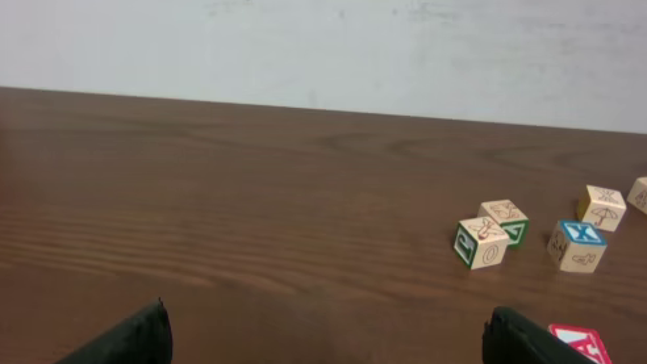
Can you tell how far the spot at column 637, row 279 is from the camera?
A) 8.5 centimeters
B) 4.2 centimeters
C) 34.9 centimeters
D) 17.2 centimeters
Answer: C
Can you tell how far the spot at column 329, row 208 is from the camera?
A) 79.9 centimeters
B) 154.7 centimeters
C) 41.3 centimeters
Answer: C
Can you tell how far the spot at column 556, row 309 is from the camera?
A) 287.5 centimeters
B) 66.2 centimeters
C) 31.7 centimeters
D) 137.9 centimeters
Answer: C
